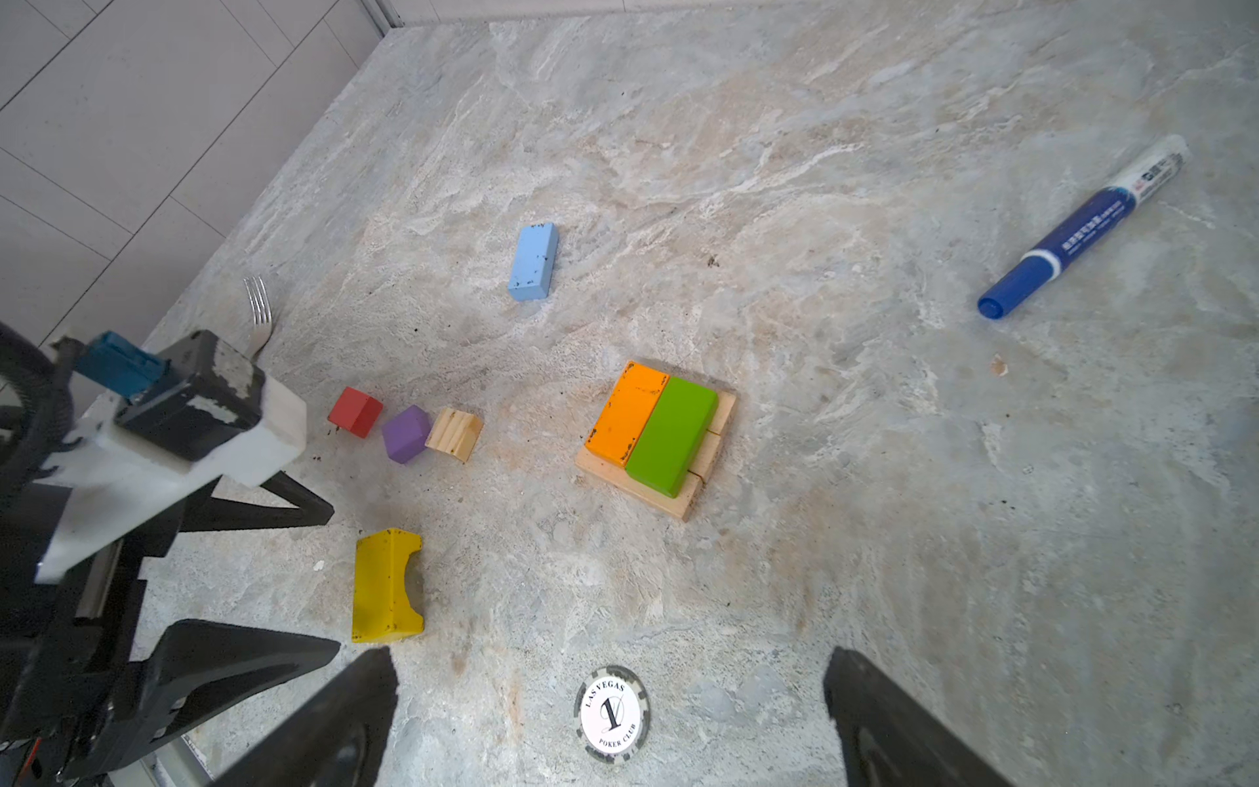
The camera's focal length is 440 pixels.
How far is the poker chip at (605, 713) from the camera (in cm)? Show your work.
True size ≈ 3.6 cm
Edges: (578, 712), (646, 716)
Apparent size = √((646 − 578)² + (716 − 712)²) = 68 px
Distance = focal length × true size / apparent size = 440 × 3.6 / 68 = 23.3 cm
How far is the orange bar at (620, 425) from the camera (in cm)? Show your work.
True size ≈ 5.9 cm
Edges: (602, 460), (650, 368)
Apparent size = √((650 − 602)² + (460 − 368)²) = 104 px
Distance = focal length × true size / apparent size = 440 × 5.9 / 104 = 25.0 cm
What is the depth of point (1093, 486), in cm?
20.7
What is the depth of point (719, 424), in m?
0.257
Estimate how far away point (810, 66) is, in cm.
36.2
